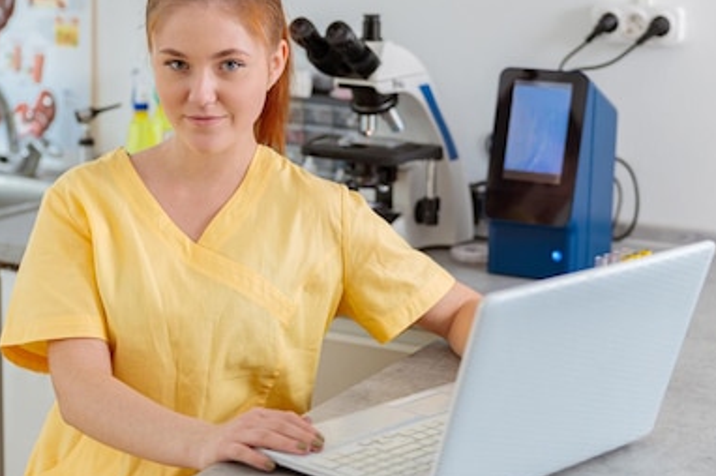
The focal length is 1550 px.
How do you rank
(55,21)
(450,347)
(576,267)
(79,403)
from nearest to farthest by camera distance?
(79,403) < (450,347) < (576,267) < (55,21)

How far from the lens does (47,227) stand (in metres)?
1.88

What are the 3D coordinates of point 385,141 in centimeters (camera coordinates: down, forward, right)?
(-17, 274, 5)

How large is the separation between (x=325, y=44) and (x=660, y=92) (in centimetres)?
64

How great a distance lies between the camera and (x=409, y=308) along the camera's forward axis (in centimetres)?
204

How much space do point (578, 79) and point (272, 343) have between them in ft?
2.65

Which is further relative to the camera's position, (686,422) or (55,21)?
(55,21)

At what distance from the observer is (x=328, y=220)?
199cm

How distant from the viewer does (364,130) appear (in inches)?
105

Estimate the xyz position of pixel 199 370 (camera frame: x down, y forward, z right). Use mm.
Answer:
(162, 1911, -194)

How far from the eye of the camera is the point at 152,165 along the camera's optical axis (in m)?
1.94

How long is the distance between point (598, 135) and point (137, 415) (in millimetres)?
1065

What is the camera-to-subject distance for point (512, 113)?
254 cm

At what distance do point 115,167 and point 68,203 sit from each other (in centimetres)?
8

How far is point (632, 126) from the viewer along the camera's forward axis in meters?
2.78

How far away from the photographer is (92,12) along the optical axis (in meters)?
3.25

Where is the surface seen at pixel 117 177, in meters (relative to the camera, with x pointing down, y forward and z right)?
(-0.07, 1.92, -0.30)

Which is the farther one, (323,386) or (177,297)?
(323,386)

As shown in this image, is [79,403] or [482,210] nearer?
[79,403]

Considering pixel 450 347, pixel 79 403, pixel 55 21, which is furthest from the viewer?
pixel 55 21

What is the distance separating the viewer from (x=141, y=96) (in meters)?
3.10

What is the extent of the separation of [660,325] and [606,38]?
1175mm

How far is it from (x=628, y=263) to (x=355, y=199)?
0.53 metres
